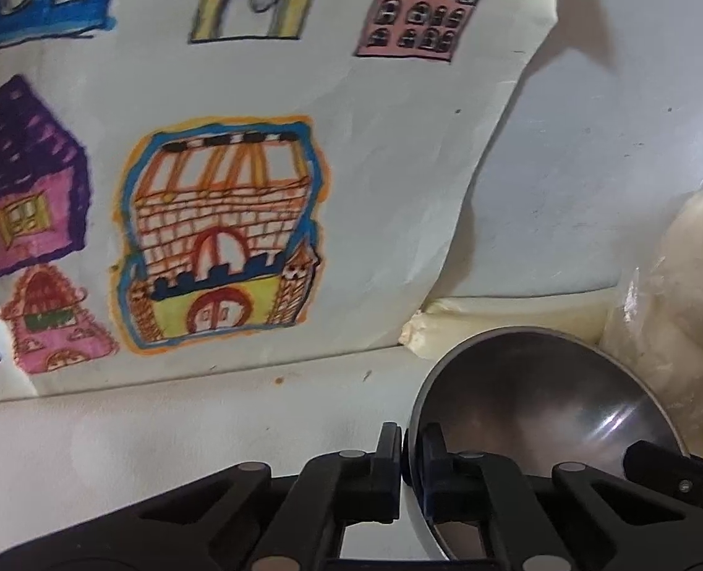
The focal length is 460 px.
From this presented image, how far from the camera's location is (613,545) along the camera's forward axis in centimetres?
5.5

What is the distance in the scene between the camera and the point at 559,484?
83 mm

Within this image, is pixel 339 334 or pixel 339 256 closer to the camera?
pixel 339 256

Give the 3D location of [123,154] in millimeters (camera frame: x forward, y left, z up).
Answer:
(128, 72, 42)

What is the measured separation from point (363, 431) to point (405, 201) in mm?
100

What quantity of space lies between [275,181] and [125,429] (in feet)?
0.390

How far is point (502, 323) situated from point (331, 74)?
159 millimetres

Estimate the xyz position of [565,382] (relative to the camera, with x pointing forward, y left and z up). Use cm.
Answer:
(18.7, -9.5, -4.3)

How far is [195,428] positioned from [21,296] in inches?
3.58

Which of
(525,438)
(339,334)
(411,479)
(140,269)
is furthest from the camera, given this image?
(339,334)

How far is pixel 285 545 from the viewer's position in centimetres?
6.3

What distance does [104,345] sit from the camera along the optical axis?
0.174 m

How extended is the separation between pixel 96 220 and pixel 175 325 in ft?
0.192

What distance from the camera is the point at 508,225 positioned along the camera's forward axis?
215 millimetres

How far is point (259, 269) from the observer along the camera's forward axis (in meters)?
0.179

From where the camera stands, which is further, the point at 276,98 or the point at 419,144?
the point at 419,144

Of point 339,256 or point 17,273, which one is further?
point 339,256

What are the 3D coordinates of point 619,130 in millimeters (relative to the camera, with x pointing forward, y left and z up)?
(192, -129, 80)

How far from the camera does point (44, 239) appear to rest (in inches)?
5.26

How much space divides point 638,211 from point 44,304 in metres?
0.310

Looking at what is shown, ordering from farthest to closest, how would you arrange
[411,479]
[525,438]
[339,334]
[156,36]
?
[339,334] > [525,438] > [411,479] > [156,36]

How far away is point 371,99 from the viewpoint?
5.79 inches

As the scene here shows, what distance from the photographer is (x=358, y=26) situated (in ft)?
0.415
